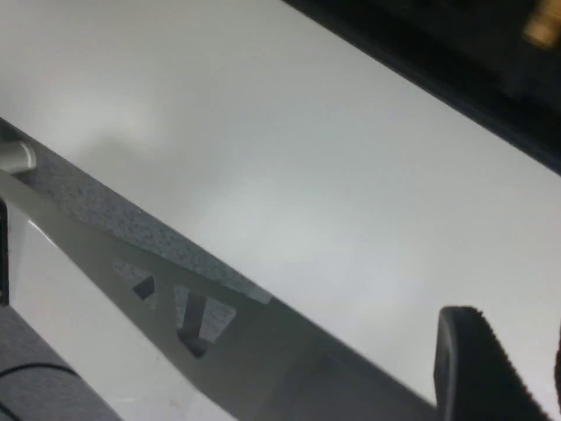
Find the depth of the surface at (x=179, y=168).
33.0 cm

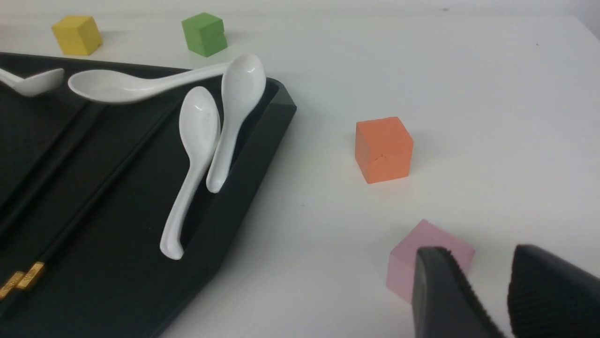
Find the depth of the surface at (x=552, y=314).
9.2 cm

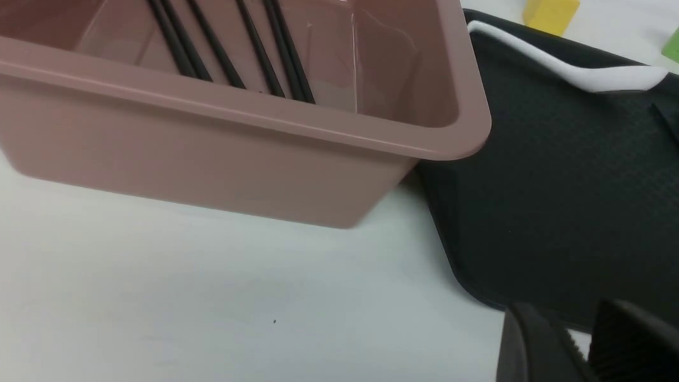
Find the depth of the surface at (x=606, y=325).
11.0 cm

